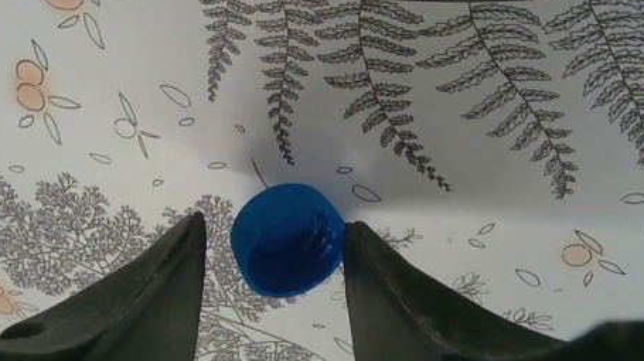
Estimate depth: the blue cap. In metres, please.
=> 0.15 m
